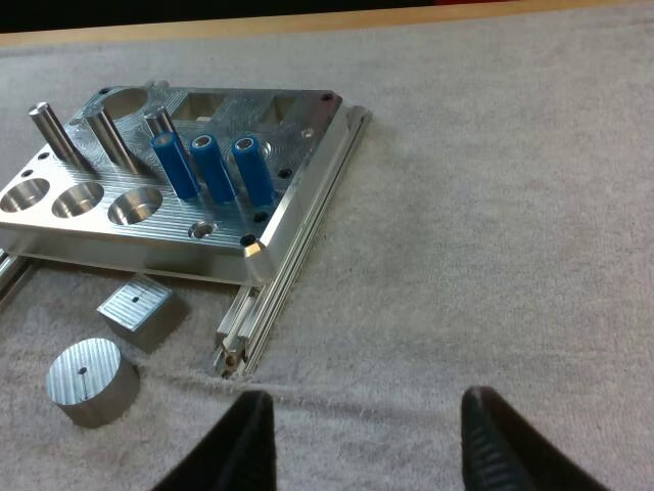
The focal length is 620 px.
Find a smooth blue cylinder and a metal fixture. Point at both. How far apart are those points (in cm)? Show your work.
Smooth blue cylinder: pixel (246, 148), depth ≈ 39.7 cm
Metal fixture: pixel (92, 383), depth ≈ 38.6 cm
Offset across the image ≈ 17.4 cm
Depth offset = 39.7 − 38.6 = 1.1 cm
Straight-line distance = √(offset across the image² + depth offset²) = √(17.4² + 1.1²) = 17.4 cm
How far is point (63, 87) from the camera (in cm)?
73.1
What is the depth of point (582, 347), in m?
0.37
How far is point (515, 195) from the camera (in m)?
0.47
